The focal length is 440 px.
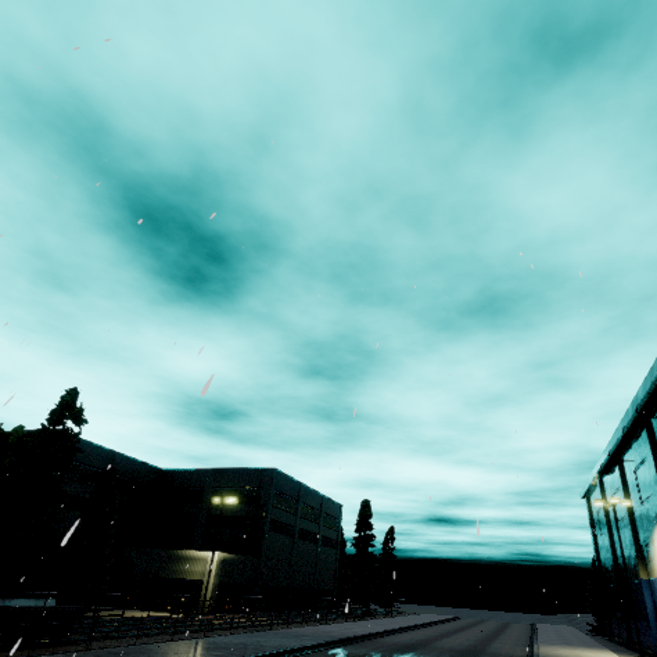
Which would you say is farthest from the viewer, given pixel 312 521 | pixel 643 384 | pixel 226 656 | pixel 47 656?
pixel 312 521

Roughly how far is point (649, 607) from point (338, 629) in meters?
23.7

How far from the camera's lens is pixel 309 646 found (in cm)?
2281

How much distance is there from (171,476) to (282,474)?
1471cm

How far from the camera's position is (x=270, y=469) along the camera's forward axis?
171 feet

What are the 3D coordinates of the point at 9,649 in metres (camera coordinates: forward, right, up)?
(16.54, -11.94, -12.16)

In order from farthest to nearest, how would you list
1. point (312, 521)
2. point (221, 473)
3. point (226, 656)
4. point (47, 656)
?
point (312, 521)
point (221, 473)
point (226, 656)
point (47, 656)

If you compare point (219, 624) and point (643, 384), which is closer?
point (643, 384)

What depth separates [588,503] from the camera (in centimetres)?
5177

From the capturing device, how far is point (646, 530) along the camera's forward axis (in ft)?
102

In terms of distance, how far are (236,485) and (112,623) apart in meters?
25.7

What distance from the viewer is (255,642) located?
2280cm

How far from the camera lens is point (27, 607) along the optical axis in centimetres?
1706

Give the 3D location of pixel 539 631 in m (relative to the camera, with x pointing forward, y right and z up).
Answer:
(45.93, 23.90, -34.37)

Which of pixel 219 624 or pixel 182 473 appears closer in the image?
pixel 219 624

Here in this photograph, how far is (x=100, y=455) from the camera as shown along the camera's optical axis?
164 feet

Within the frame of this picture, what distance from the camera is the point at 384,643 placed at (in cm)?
2810

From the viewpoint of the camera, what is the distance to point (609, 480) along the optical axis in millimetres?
41697

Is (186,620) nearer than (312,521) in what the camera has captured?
Yes

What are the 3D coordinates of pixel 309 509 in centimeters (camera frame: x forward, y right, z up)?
(6051, -246, -2572)

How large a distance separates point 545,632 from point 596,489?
1665 centimetres

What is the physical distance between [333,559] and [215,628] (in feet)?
143

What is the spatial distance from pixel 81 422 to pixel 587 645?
143 ft
